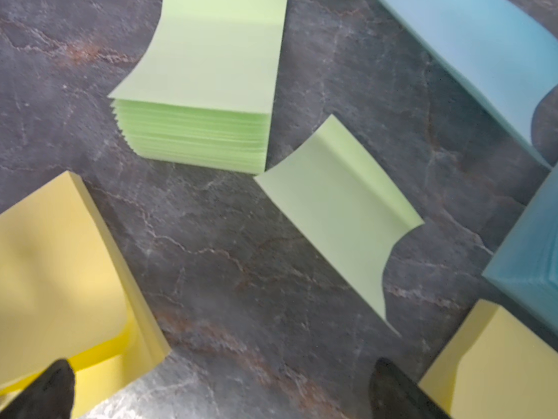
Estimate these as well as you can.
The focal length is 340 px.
**Question:** Find the depth of point (44, 11). Report lengths in mm. Format: JSON
**Answer:** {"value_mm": 132}

**Question:** Depth to point (527, 283), please. Report lengths in mm. Format: JSON
**Answer:** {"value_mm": 128}

**Question:** what is distance of point (193, 374) to the camera
Report lengths in mm. Format: JSON
**Answer:** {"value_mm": 130}

**Question:** Give me the range from the camera to point (525, 218). Report lengths in mm. Format: JSON
**Answer:** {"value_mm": 147}

**Question:** Compute the depth of point (507, 381) in camera coordinates. Report lengths in mm. Format: JSON
**Answer:** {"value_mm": 130}

**Question:** how far between point (369, 341) and point (193, 374)
Report lengths in mm. Format: JSON
**Answer:** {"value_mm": 68}

**Question:** Checking: how far is point (507, 381) from point (525, 218)? Report lengths in mm. Format: JSON
**Answer:** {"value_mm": 55}

